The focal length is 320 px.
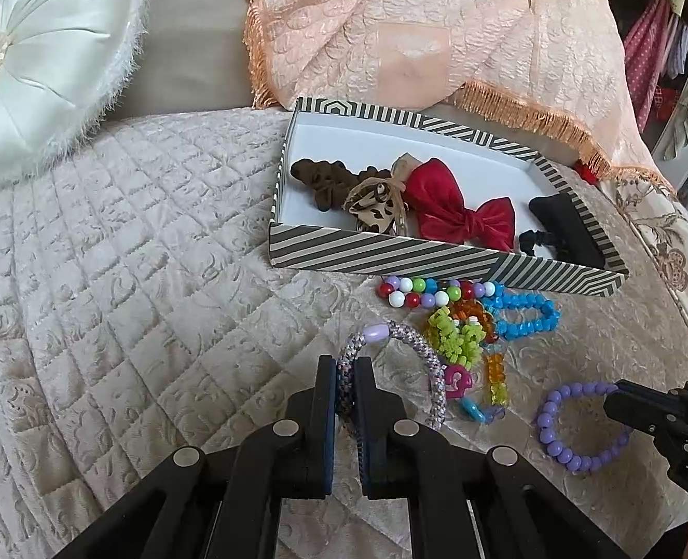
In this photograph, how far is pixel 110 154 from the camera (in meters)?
0.270

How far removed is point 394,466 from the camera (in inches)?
2.66

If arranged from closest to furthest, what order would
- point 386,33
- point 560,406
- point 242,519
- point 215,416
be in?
point 242,519 < point 215,416 < point 560,406 < point 386,33

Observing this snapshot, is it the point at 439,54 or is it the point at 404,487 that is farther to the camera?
the point at 439,54

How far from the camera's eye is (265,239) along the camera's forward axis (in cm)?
21.6

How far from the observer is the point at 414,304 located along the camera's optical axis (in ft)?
0.618

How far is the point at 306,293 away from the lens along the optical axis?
7.52 inches

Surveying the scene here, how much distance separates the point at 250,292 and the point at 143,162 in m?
0.214

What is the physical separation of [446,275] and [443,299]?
3.0 centimetres

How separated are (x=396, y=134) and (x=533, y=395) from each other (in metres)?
0.314

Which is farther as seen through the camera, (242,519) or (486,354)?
(486,354)

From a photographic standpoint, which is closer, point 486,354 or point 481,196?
point 486,354

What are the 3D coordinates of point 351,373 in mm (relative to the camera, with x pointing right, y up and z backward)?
(3, -34, -113)

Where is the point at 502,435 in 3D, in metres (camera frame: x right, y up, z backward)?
(0.088, -0.085, -0.146)

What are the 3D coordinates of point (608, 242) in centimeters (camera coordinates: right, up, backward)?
(28.2, 4.3, -25.3)

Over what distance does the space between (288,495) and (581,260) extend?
1.009 feet

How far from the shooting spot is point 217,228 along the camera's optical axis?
0.217 m

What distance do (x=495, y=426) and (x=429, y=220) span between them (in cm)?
14.9

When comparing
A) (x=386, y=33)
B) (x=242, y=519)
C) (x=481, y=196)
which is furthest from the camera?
(x=386, y=33)

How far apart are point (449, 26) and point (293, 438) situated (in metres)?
0.490

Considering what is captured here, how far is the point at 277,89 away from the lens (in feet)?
1.179

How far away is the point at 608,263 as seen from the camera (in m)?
0.250

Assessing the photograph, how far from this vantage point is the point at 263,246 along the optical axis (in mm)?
210
